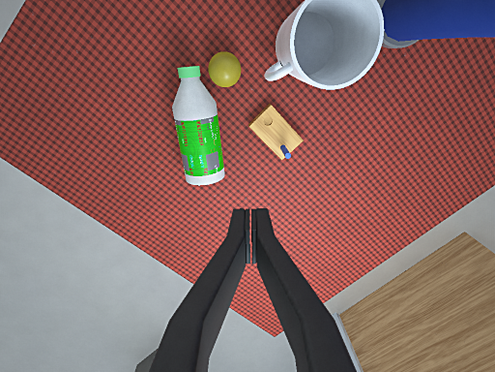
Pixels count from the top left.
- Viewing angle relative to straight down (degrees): 25
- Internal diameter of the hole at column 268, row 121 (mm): 14
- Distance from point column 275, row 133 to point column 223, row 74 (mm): 122
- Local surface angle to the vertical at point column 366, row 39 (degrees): 1
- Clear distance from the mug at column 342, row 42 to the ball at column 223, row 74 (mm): 36
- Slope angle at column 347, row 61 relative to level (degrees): 88
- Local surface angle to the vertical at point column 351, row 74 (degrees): 2
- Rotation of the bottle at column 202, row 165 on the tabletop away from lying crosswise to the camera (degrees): 86
